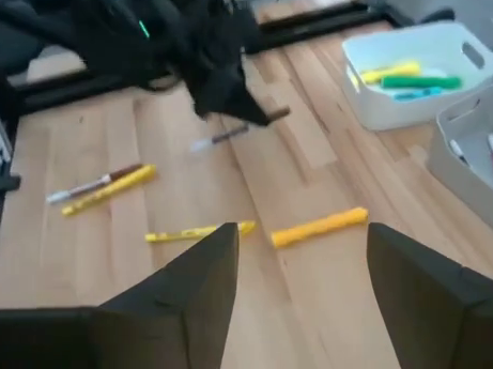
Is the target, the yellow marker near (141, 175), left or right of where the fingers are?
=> left
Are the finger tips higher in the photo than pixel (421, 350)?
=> yes
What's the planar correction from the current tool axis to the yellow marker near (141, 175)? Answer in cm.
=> left: 19.6 cm; down: 11.2 cm
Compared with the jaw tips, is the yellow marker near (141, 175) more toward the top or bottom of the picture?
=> top
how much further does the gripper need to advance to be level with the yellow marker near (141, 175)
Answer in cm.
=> 36.0 cm
